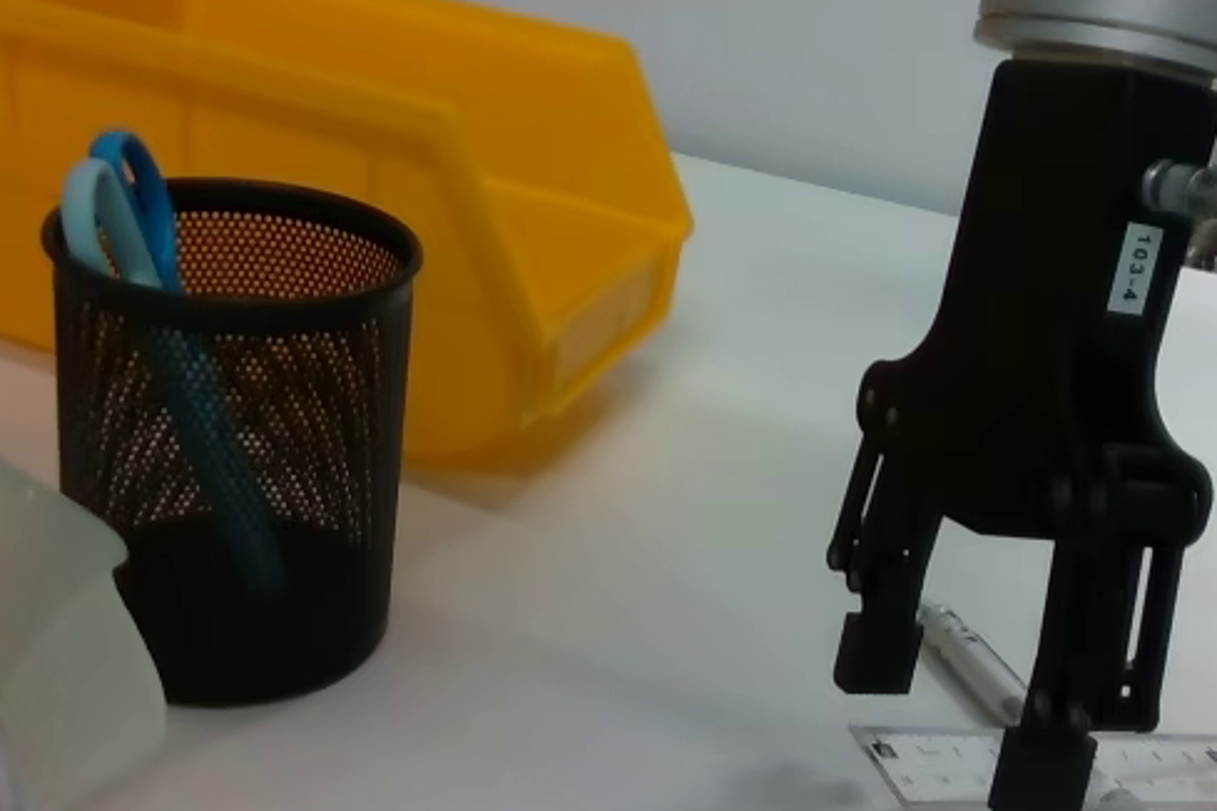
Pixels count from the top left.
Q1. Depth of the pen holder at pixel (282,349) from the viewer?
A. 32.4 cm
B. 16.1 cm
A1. A

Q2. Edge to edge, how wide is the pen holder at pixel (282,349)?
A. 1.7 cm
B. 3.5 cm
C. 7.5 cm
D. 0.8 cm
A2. C

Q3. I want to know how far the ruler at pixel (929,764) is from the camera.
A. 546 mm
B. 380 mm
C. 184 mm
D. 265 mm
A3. B

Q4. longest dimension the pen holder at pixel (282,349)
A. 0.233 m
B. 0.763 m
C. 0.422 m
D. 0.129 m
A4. D

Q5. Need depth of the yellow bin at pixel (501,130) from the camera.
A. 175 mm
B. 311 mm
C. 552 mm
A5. C

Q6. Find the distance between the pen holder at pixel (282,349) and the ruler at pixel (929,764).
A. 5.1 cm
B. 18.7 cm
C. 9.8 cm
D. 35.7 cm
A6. B

